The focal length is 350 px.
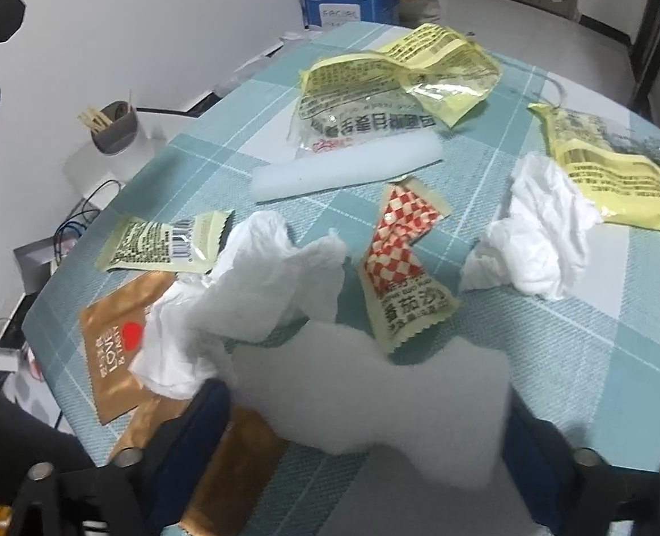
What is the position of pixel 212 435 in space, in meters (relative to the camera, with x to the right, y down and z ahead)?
(-0.036, 0.049, 0.091)

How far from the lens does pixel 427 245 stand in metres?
0.148

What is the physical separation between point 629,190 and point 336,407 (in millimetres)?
182

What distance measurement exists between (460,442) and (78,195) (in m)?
0.959

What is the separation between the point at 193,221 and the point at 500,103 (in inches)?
7.96

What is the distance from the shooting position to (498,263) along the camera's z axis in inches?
4.85

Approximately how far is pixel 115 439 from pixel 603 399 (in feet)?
0.681

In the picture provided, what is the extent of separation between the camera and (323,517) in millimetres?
100

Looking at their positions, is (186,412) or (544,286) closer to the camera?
(186,412)

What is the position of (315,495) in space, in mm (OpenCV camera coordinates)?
(-7, 79, 104)

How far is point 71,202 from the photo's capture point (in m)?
0.706

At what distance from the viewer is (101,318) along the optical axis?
150 millimetres

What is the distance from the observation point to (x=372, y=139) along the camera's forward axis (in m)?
0.188

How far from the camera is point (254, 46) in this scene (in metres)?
0.972

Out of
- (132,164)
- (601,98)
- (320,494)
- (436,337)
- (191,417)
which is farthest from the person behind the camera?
(132,164)

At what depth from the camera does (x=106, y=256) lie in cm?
17.3

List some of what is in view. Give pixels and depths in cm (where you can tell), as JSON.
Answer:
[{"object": "crumpled tissue", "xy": [249, 291], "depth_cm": 12.4}, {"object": "foam roll", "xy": [345, 172], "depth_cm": 16.6}, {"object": "red checked sachet", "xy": [402, 257], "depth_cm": 13.0}, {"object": "white foam sheet", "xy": [373, 393]}]

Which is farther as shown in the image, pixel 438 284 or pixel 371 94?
pixel 371 94
